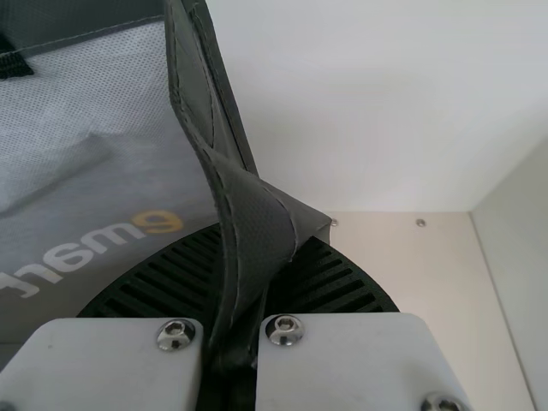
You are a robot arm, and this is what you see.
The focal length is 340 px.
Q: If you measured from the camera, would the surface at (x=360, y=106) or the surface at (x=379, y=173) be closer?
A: surface at (x=360, y=106)
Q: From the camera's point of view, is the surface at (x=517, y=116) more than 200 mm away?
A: yes
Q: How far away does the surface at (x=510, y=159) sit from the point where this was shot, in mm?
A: 436
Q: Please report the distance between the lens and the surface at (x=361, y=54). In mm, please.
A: 305
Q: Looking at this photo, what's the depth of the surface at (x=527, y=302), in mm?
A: 428
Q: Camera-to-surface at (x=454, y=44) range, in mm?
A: 296
